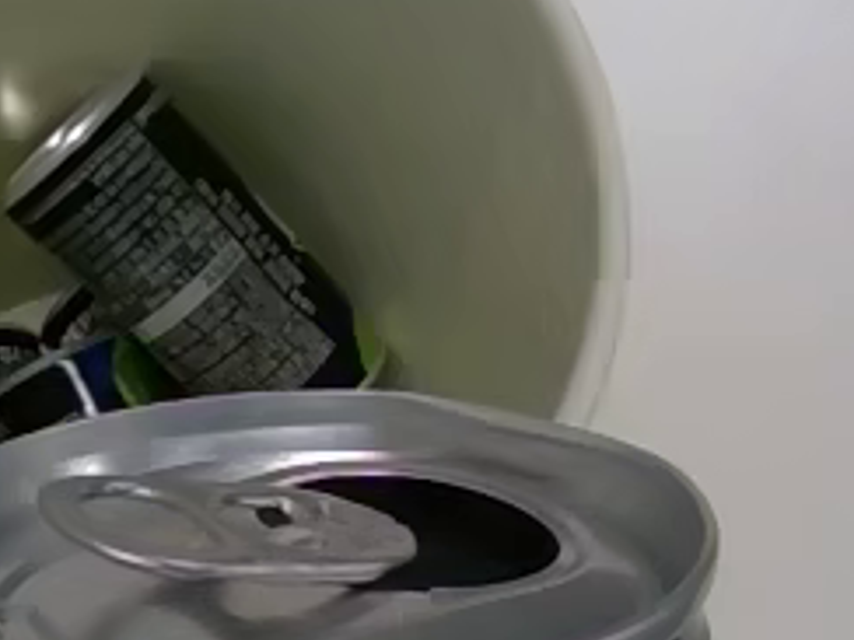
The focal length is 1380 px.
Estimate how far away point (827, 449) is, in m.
0.495
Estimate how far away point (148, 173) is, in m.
0.352
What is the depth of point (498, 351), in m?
0.313
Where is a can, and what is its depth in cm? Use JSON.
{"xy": [127, 197], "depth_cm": 35.2}
